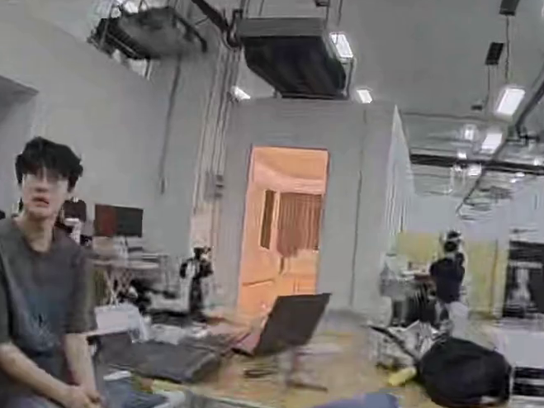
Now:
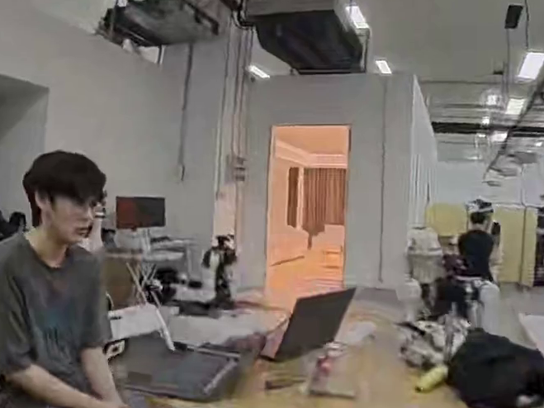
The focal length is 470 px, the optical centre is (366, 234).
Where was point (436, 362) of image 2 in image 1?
[405, 364]
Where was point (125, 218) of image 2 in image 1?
[103, 226]
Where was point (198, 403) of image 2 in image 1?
[181, 385]
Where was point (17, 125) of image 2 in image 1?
[4, 124]
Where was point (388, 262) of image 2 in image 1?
[359, 285]
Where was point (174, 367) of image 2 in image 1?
[156, 354]
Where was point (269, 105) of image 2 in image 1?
[251, 126]
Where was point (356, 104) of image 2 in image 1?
[336, 130]
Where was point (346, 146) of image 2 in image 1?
[324, 172]
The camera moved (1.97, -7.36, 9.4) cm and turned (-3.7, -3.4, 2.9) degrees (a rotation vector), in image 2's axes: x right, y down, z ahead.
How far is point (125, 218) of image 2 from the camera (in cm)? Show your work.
Match in image 1: (103, 226)
Lens distortion: too large to triangulate
Estimated depth ≈ 459.3 cm
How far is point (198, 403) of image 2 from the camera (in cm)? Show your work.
Match in image 1: (181, 385)
Lens distortion: too large to triangulate
Estimated depth ≈ 100.0 cm
